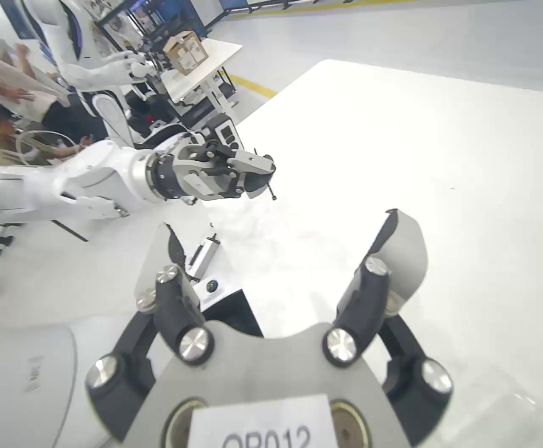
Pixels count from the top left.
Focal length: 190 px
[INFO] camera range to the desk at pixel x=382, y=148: 36.5 centimetres
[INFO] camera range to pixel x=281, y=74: 200.3 centimetres
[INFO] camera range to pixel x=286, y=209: 38.8 centimetres
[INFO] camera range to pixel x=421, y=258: 8.0 centimetres
